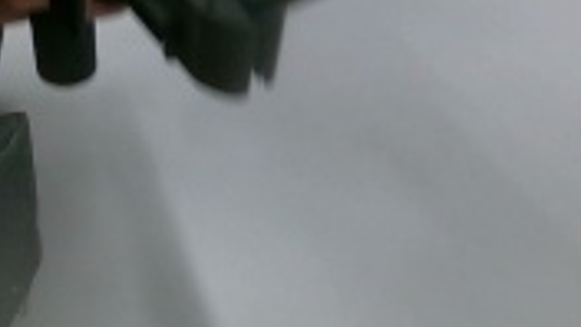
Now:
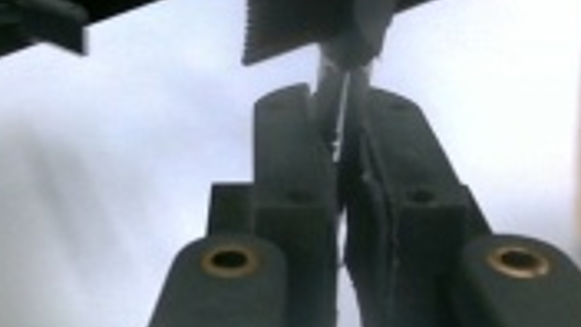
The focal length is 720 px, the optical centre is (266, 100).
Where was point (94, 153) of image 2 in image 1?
hidden
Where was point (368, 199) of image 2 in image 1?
on the gripper
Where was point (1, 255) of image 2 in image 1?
[107, 168]
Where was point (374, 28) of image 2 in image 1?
moved
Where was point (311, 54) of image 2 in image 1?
out of view
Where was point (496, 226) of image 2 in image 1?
out of view
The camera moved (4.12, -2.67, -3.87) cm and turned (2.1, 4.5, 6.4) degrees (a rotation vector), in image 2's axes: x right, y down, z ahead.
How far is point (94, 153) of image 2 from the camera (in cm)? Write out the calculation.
Match in image 1: hidden, so can't triangulate
Depth ~ 43.6 cm
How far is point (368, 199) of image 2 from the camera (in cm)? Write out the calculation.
Match in image 1: it moves with the camera, so can't triangulate
Depth ~ 8.6 cm
